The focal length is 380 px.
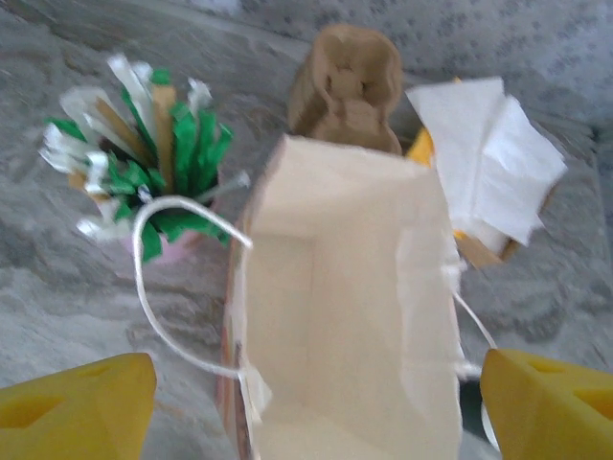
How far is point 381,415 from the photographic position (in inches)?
11.70

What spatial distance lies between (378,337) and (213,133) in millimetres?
218

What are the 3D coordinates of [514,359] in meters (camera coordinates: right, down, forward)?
(0.044, 0.028, 0.081)

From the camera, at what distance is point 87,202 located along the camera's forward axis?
17.04 inches

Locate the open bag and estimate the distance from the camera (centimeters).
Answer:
(345,288), 38.9 centimeters

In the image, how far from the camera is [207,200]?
1.084 ft

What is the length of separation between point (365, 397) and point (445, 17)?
1.745 ft

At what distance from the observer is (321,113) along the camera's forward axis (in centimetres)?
42.3

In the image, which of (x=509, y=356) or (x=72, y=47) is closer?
(x=509, y=356)

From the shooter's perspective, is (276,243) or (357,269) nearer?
(357,269)

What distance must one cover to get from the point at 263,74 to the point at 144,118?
0.308 meters

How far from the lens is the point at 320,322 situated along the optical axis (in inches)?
17.76

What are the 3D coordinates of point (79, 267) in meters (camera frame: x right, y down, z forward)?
(-0.259, 0.041, 0.415)

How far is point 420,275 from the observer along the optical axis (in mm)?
277

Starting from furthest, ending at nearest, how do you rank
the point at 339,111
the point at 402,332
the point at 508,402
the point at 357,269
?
the point at 339,111 → the point at 357,269 → the point at 402,332 → the point at 508,402

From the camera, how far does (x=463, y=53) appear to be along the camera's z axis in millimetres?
616

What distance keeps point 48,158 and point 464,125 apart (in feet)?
1.761

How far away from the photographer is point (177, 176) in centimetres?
32.3
